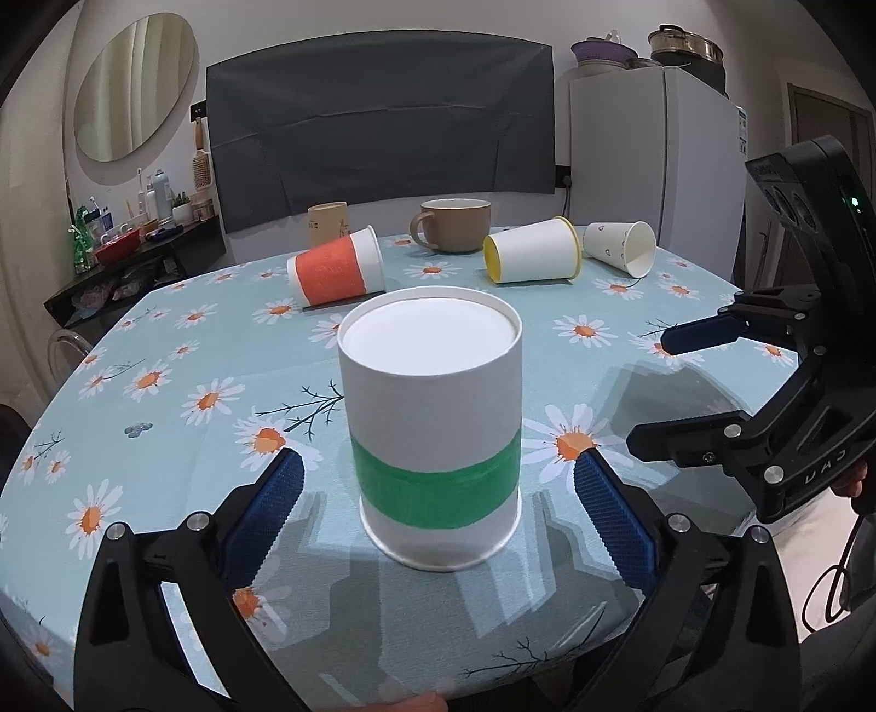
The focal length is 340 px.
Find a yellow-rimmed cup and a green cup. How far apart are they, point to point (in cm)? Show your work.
Yellow-rimmed cup: at (531, 257), depth ~ 32.7 cm
Green cup: at (432, 421), depth ~ 8.2 cm
Difference across the image ~ 15.3 cm
Depth difference = 32.7 - 8.2 = 24.5 cm
Distance = sqrt(difference across the image**2 + depth difference**2) = sqrt(15.3**2 + 24.5**2) = 28.9 cm
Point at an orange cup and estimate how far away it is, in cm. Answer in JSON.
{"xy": [336, 271], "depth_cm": 29.7}
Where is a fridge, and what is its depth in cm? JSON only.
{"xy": [651, 164], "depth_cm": 68.9}
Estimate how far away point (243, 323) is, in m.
0.309
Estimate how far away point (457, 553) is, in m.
0.113
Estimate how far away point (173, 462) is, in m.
0.155
